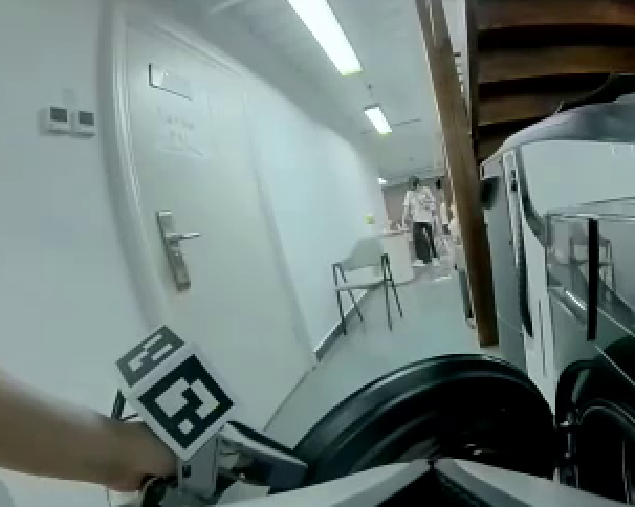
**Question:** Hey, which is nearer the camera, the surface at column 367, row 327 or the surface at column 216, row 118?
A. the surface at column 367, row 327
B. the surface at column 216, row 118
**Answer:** B

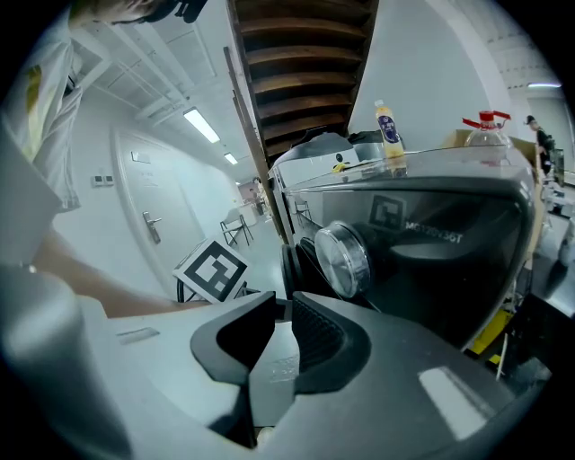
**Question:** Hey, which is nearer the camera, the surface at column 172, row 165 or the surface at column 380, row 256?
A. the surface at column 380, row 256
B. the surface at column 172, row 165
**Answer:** A

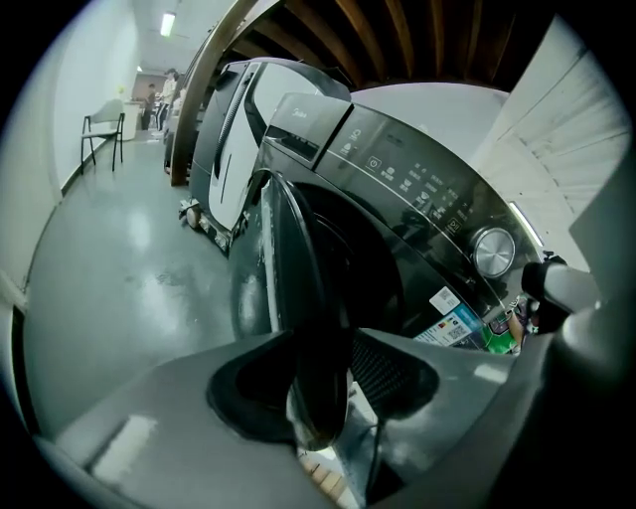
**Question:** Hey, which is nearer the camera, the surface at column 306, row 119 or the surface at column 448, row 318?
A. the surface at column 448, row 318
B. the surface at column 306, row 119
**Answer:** A

